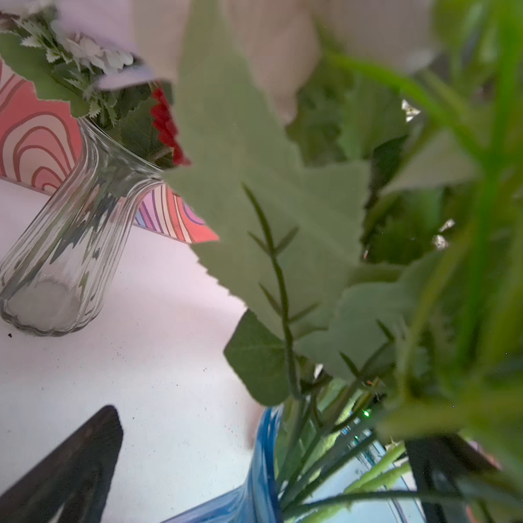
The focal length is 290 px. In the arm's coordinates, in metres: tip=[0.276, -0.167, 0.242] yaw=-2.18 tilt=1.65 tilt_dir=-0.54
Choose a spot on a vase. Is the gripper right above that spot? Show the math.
Vase: pixel (54, 273)
Going straight down, the gripper lands at: (261, 422)
Offset right in the picture: about -0.133 m
Offset up in the picture: about 0.186 m
Picture right, in the arm's axes = (cos(yaw), sin(yaw)) = (cos(-2.18), sin(-2.18)) = (-0.572, -0.820)
Picture up, in the arm's axes = (-sin(yaw), cos(yaw)) = (0.820, -0.572)
Move = offset right * picture right + offset up * picture up = -0.133 * (-0.572, -0.820) + 0.186 * (0.820, -0.572) = (0.229, 0.003) m
Goal = tip + move = (0.276, -0.167) + (0.229, 0.003) = (0.505, -0.164) m
Distance to move = sqrt(0.229^2 + 0.003^2) = 0.229 m
Lined up (within 0.02 m)? 0.229 >= 0.02, so no
